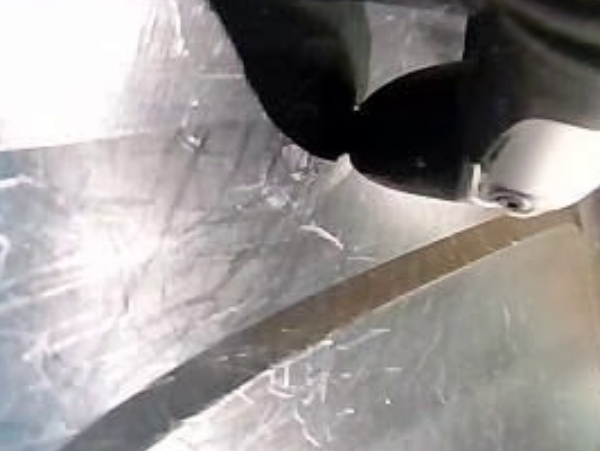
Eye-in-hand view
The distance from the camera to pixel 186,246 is 9.7 cm.
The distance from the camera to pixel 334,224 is 12.0 cm.
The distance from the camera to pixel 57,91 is 8.2 cm.
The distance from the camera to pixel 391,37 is 12.8 cm.
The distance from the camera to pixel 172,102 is 9.5 cm.
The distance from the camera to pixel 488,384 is 15.1 cm.
